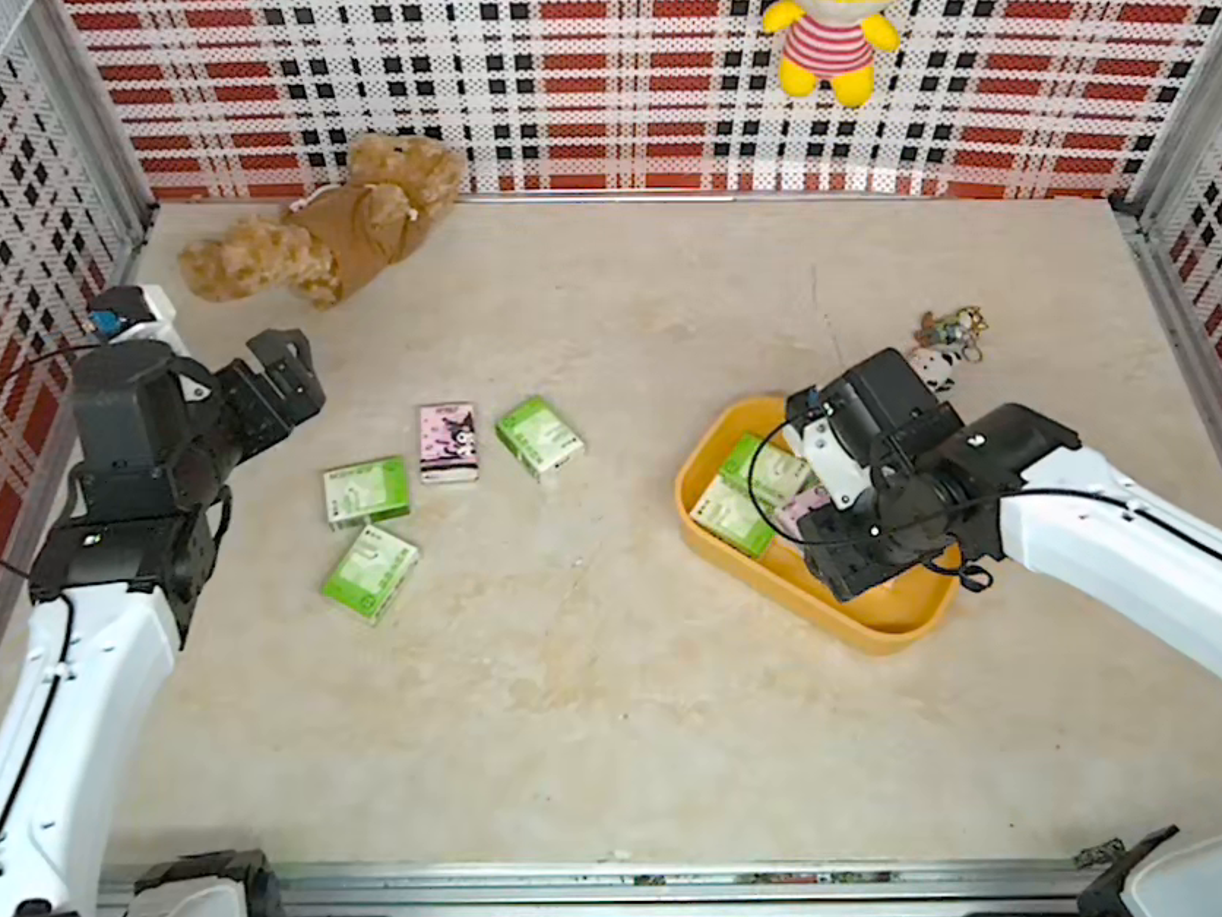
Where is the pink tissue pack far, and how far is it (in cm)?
(448, 435), 101.2 cm
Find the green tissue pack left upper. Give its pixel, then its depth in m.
(370, 490), 0.973 m
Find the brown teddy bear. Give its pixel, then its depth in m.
(393, 190), 1.069 m
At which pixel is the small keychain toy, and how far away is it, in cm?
(965, 326), 110.5 cm
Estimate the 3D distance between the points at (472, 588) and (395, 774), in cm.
16.3
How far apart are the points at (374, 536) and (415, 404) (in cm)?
15.5
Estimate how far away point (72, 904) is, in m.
0.423
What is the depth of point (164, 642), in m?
0.558
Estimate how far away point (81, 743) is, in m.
0.476
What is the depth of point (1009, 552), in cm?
59.8
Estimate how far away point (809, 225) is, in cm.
123.5
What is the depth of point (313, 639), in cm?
92.8
